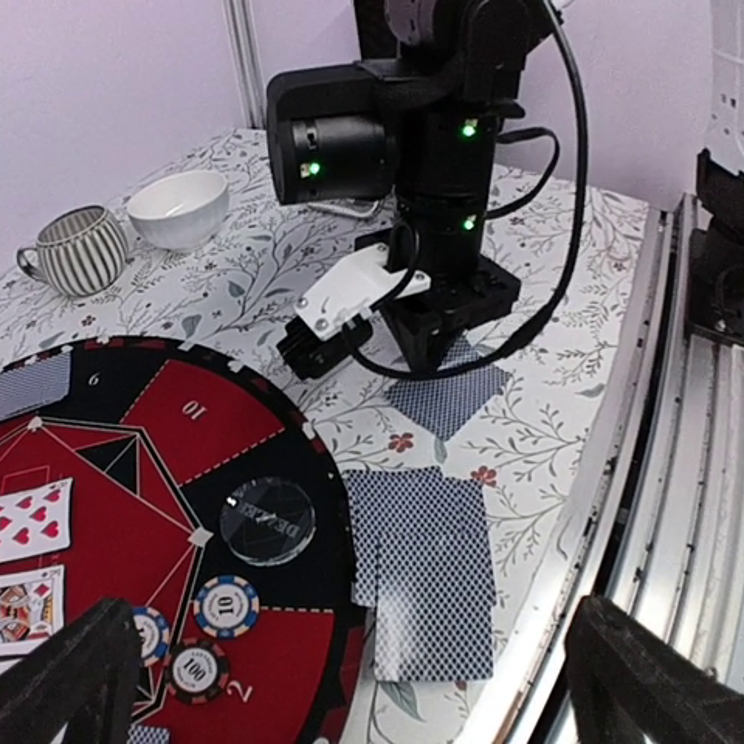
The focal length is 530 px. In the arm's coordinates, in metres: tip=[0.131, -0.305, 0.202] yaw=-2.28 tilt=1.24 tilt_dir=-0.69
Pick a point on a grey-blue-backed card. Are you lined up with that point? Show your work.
Grey-blue-backed card: at (36, 386)
Going straight down, the gripper lands at: (374, 733)
Gap right in the picture ≈ -0.303 m
Gap up in the picture ≈ 0.261 m
Picture right, in the arm's axes = (cos(yaw), sin(yaw)) = (cos(-2.28), sin(-2.28)) = (-0.651, -0.759)
Picture up, in the arm's axes = (-sin(yaw), cos(yaw)) = (0.759, -0.651)
Move = gap right * picture right + gap up * picture up = -0.303 * (-0.651, -0.759) + 0.261 * (0.759, -0.651) = (0.395, 0.060) m
Goal = tip + move = (0.131, -0.305) + (0.395, 0.060) = (0.526, -0.245) m
Distance to move = sqrt(0.395^2 + 0.060^2) = 0.400 m
Lined up (within 0.02 m)? 0.400 >= 0.02, so no
